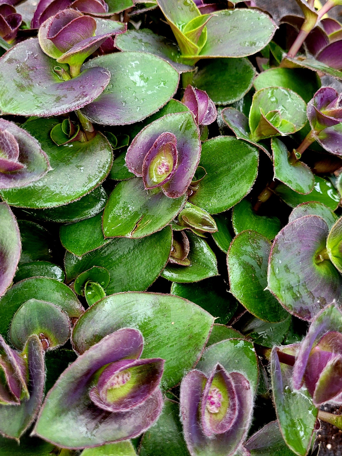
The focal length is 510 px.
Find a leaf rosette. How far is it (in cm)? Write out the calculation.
Pixel: (103, 395)
Endpoints: (47, 440), (160, 358)
Span in pixels = sqrt((160 - 47)^2 + (440 - 358)^2) = 140 px
Physical span: about 3.9 cm
Depth = focal length * physical span / span in pixels = 510 * 3.9 / 140 = 14.2 cm
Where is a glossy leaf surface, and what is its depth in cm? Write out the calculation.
Pixel: (153, 328)
Endpoints: (83, 316), (206, 339)
Span in pixels = sqrt((206 - 83)^2 + (339 - 316)^2) = 125 px
Physical span: about 4.0 cm
Depth = focal length * physical span / span in pixels = 510 * 4.0 / 125 = 16.3 cm
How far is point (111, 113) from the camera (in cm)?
18.7
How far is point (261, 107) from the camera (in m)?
0.212
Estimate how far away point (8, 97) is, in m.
0.172
